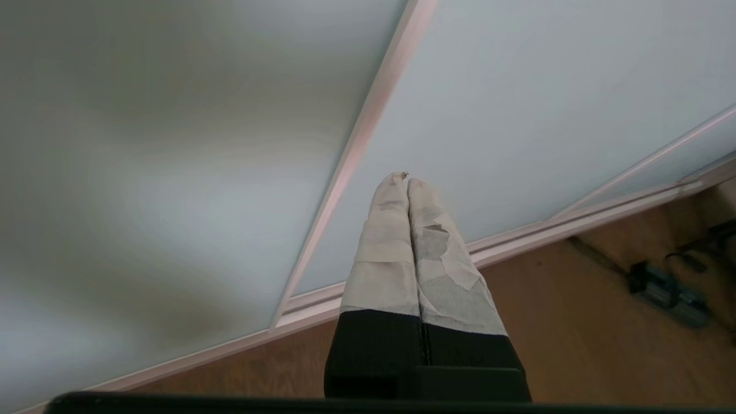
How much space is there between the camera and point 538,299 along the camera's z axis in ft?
2.780

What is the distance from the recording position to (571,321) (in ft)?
2.680

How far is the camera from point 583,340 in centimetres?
79.2

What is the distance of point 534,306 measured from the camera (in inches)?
33.04

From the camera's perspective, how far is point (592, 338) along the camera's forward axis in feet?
2.611

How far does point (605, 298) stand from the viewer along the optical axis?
851 mm

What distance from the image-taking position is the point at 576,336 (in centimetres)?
79.7
